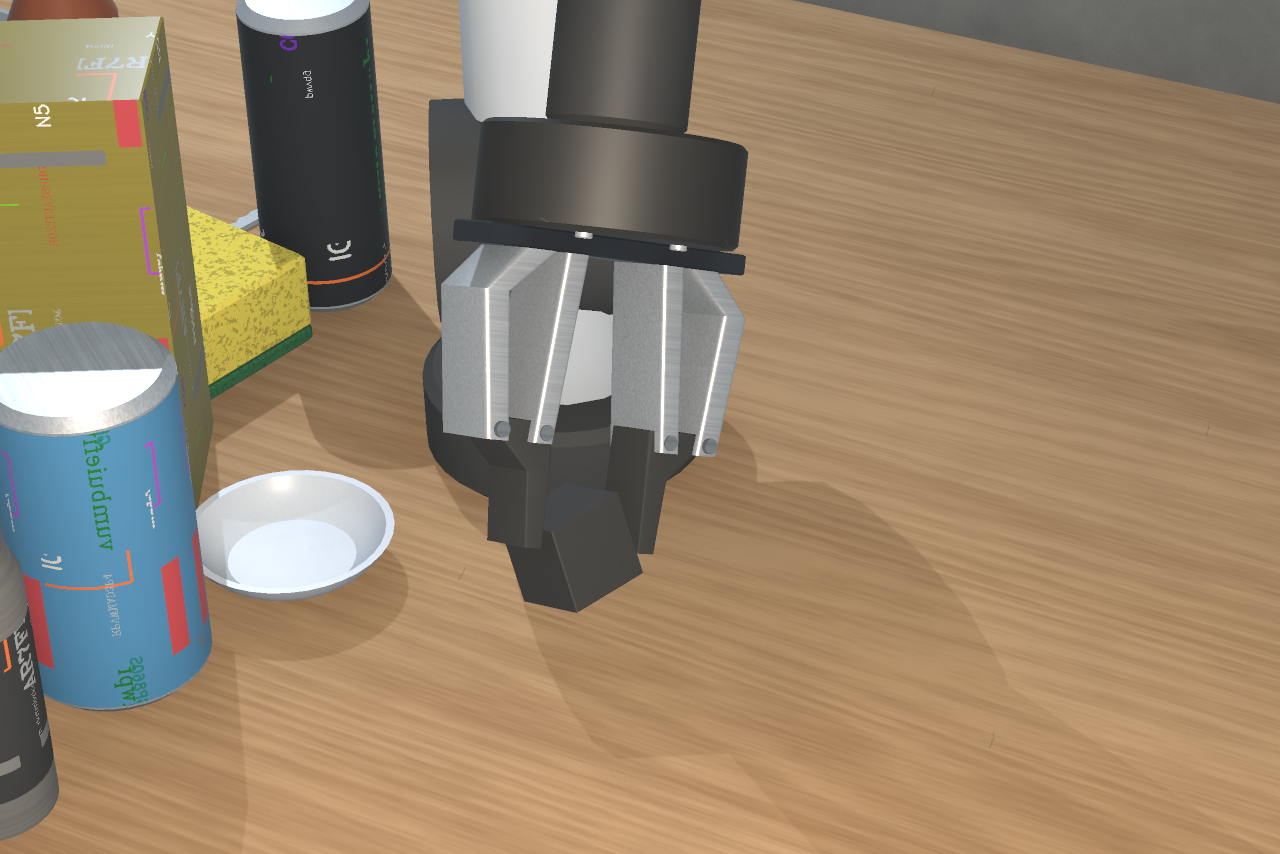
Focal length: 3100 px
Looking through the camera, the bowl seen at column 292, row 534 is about 114.5 centimetres away.
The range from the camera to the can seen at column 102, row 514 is 101.8 centimetres.
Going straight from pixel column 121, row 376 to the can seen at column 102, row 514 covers 4.6 centimetres.
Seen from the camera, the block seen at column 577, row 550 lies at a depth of 86.0 centimetres.
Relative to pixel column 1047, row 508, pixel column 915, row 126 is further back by 24.9 centimetres.
